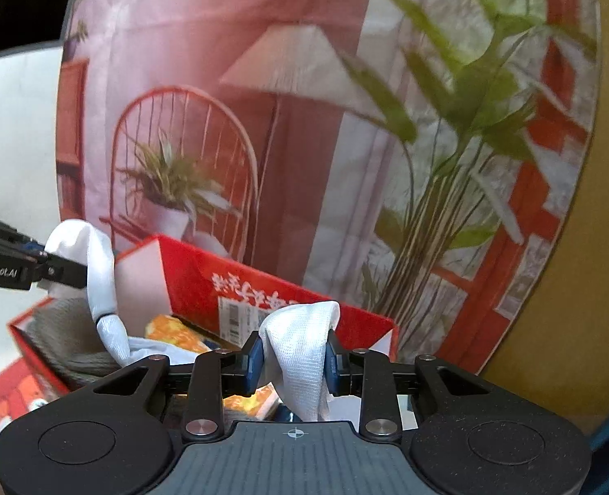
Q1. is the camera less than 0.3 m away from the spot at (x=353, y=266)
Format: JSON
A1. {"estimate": false}

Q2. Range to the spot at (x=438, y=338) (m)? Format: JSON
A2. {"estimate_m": 0.497}

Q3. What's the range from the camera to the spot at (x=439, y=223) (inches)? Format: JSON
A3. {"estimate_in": 17.2}

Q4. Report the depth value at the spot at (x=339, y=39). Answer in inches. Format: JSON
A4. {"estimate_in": 15.1}

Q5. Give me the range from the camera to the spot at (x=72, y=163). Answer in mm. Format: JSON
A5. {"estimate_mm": 674}

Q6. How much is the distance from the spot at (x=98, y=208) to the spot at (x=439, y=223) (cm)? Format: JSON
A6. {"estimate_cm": 80.5}

